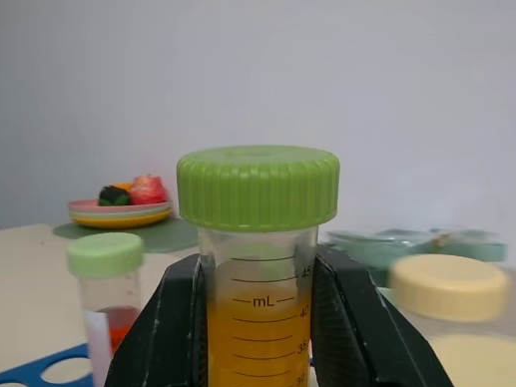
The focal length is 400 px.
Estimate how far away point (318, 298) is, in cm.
8.6
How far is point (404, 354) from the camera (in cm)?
6.1
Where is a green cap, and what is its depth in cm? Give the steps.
Position in the image: (104, 254)
Opposite edges: (68, 258), (143, 251)
Size in pixels = √((143 − 68)² + (258 − 251)²) = 75 px
Real size ≈ 3.3 cm
Depth = focal length × real size ÷ size in pixels = 400 × 3.3 ÷ 75 = 17.6 cm
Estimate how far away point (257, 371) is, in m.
0.087
